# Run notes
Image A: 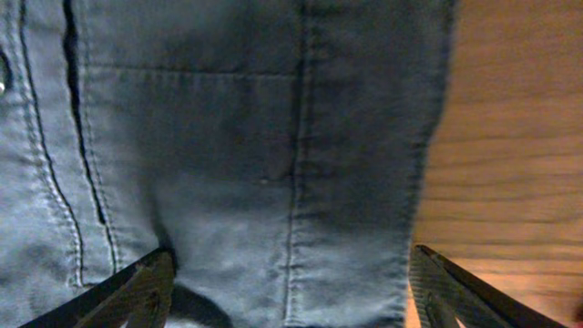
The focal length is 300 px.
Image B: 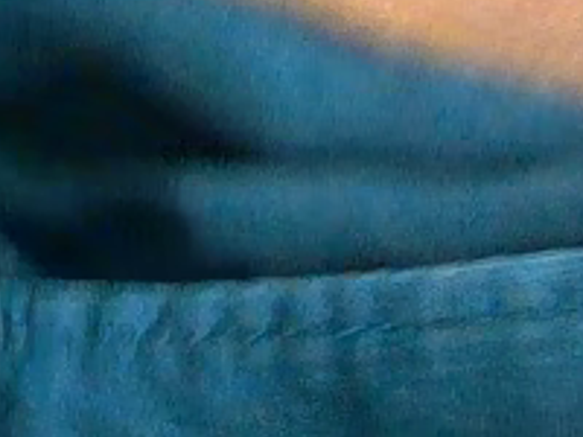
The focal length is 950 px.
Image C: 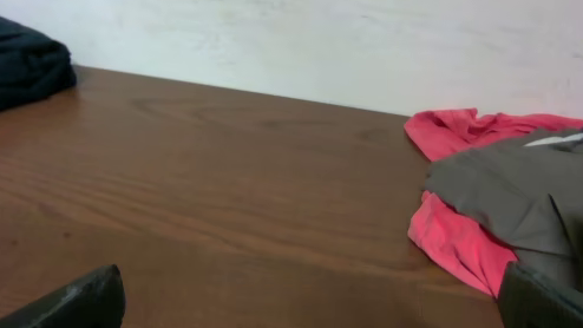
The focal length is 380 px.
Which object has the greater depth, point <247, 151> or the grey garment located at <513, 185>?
Point <247, 151>.

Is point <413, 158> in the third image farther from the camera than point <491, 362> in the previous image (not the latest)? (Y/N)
Y.

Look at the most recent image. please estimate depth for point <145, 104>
0.561 meters.

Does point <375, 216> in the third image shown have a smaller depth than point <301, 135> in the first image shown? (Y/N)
N.

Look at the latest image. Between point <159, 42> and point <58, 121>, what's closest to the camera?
Point <58, 121>.

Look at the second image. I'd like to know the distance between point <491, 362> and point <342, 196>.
0.043 meters.

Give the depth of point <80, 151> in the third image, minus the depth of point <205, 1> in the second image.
0.232 meters.

